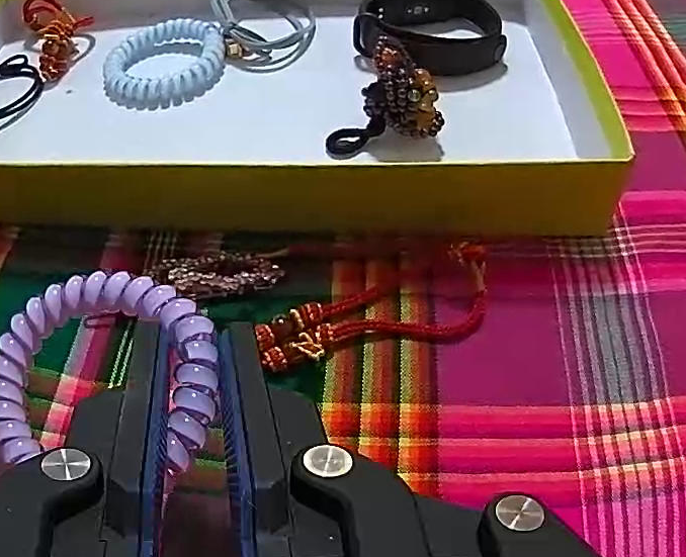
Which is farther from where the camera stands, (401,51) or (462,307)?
(401,51)

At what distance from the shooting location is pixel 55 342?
0.578 feet

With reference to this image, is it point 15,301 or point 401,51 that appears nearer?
point 15,301

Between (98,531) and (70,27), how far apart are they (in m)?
0.254

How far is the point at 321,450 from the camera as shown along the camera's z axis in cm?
8.6

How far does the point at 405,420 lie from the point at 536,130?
0.125m

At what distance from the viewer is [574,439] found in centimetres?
15.9

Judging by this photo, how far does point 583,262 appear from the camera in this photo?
19.3cm

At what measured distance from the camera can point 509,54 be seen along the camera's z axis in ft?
0.845

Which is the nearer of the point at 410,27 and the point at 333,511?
the point at 333,511

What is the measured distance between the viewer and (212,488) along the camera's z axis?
0.497 ft

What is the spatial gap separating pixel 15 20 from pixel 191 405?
0.887 ft

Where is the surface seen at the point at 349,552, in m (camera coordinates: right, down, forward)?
(0.002, 0.033, 0.071)

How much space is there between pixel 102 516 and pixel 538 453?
0.390 feet

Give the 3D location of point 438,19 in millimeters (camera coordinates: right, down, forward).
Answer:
(49, -116, 270)

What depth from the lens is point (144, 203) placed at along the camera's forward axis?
189 millimetres

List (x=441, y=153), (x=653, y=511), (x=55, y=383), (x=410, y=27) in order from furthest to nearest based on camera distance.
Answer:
(x=410, y=27) → (x=441, y=153) → (x=55, y=383) → (x=653, y=511)

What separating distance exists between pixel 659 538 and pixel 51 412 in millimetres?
172

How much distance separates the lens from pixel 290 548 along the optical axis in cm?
7.5

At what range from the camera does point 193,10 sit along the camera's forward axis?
0.924 feet

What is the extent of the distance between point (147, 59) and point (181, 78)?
0.123 feet

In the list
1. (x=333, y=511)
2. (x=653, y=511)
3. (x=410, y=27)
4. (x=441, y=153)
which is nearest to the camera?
(x=333, y=511)

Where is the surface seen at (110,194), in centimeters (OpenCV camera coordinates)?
(-7.3, -2.6, 18.6)
